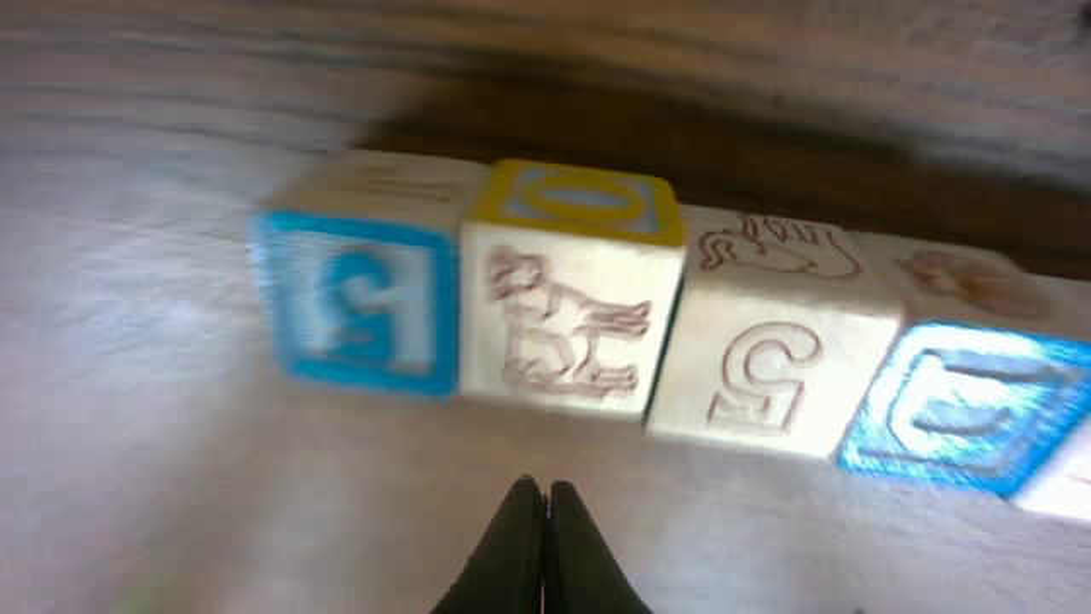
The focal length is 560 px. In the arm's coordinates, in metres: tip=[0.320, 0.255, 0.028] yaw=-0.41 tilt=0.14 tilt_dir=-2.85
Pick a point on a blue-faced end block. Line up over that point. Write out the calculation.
Blue-faced end block: pixel (979, 394)
Spot straight below the gripper: (557, 386)
Error right in the image ≈ 0.060 m
Error up in the image ≈ 0.029 m
Image right, in the arm's axes = (cos(yaw), sin(yaw)) = (cos(-0.41), sin(-0.41)) = (0.917, -0.399)
Image up, in the arm's axes = (-sin(yaw), cos(yaw)) = (0.399, 0.917)
Move = error right × image right + error up × image up = 0.060 × (0.917, -0.399) + 0.029 × (0.399, 0.917) = (0.067, 0.003) m
Goal = tip + move = (0.320, 0.255) + (0.067, 0.003) = (0.387, 0.258) m
Distance to move = √(0.067² + 0.003²) = 0.067 m
Lined up to begin with (within 0.02 m)? 0.067 ≥ 0.02, so no
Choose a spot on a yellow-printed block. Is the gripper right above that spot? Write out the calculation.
Yellow-printed block: pixel (542, 196)
Spot straight below the gripper: (557, 386)
Error right in the image ≈ -0.002 m
Error up in the image ≈ 0.052 m
Image right, in the arm's axes = (cos(yaw), sin(yaw)) = (cos(-0.41), sin(-0.41)) = (0.917, -0.399)
Image up, in the arm's axes = (-sin(yaw), cos(yaw)) = (0.399, 0.917)
Move = error right × image right + error up × image up = -0.002 × (0.917, -0.399) + 0.052 × (0.399, 0.917) = (0.019, 0.048) m
Goal = tip + move = (0.320, 0.255) + (0.019, 0.048) = (0.339, 0.303) m
Distance to move = √(0.019² + 0.048²) = 0.052 m
Lined up (within 0.02 m)? 0.052 ≥ 0.02, so no
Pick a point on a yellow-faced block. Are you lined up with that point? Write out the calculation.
Yellow-faced block: pixel (573, 249)
Spot straight below the gripper: (557, 386)
Error right in the image ≈ 0.004 m
Error up in the image ≈ 0.049 m
Image right, in the arm's axes = (cos(yaw), sin(yaw)) = (cos(-0.41), sin(-0.41)) = (0.917, -0.399)
Image up, in the arm's axes = (-sin(yaw), cos(yaw)) = (0.399, 0.917)
Move = error right × image right + error up × image up = 0.004 × (0.917, -0.399) + 0.049 × (0.399, 0.917) = (0.023, 0.043) m
Goal = tip + move = (0.320, 0.255) + (0.023, 0.043) = (0.343, 0.298) m
Distance to move = √(0.023² + 0.043²) = 0.049 m
Lined up (within 0.02 m)? 0.049 ≥ 0.02, so no
